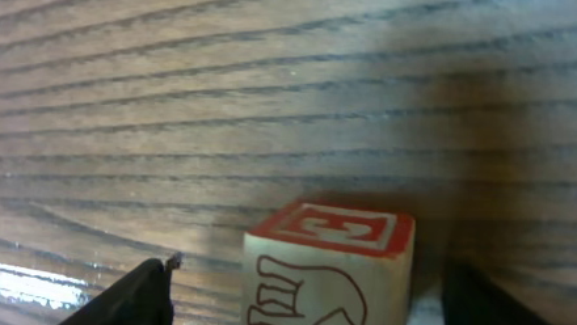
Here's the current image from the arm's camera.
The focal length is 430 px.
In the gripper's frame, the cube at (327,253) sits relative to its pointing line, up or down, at 0.7in up.
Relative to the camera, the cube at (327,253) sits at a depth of 3.0in.
